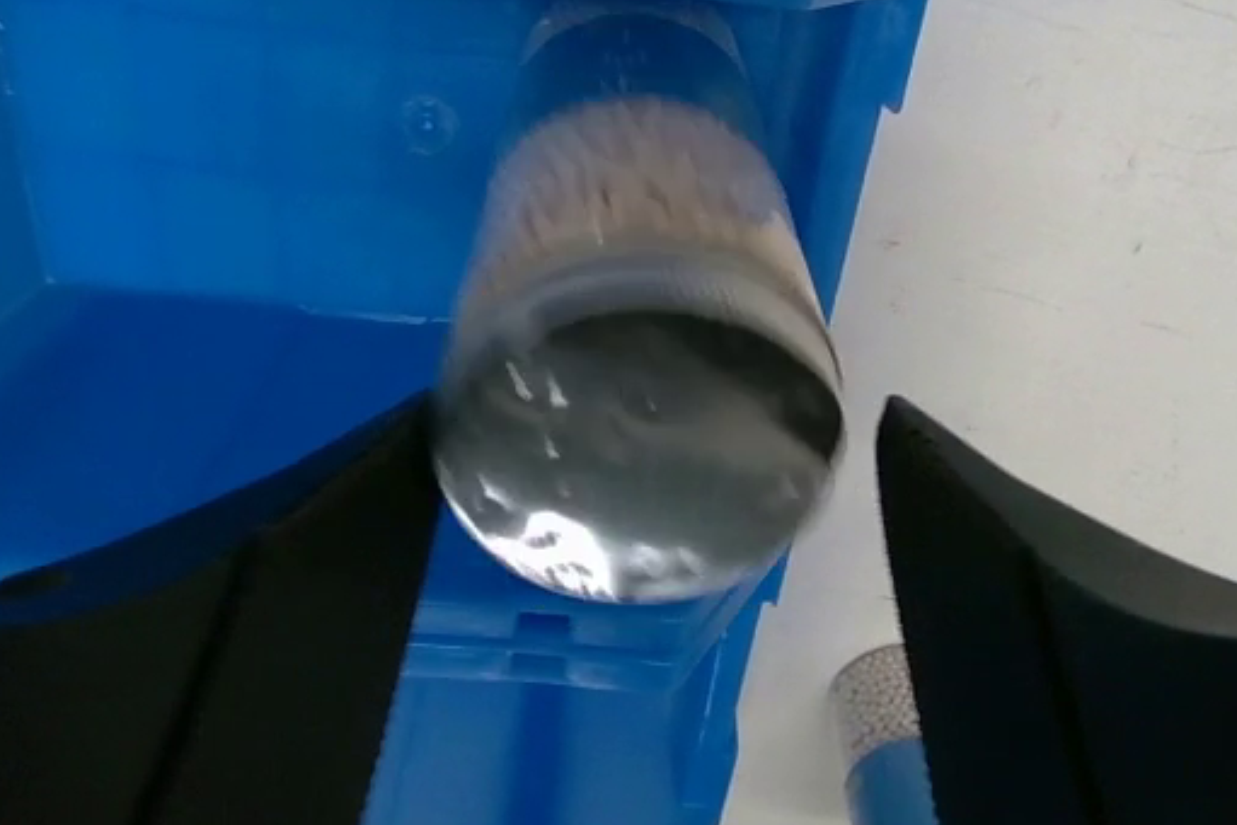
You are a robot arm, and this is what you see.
- gripper opening for the silver-lidded cylinder at [623, 262]: 48mm
